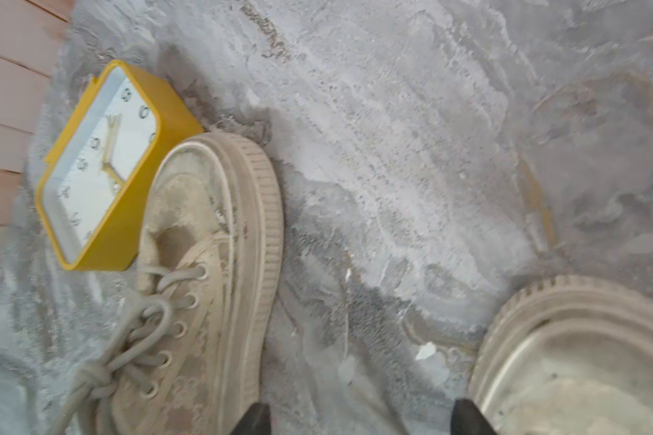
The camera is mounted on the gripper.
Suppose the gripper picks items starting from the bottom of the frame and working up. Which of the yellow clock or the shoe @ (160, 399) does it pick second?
the yellow clock
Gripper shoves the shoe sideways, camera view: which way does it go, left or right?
left
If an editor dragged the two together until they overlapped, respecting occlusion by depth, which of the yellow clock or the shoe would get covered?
the yellow clock
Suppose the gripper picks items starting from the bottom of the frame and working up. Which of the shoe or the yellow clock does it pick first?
the shoe
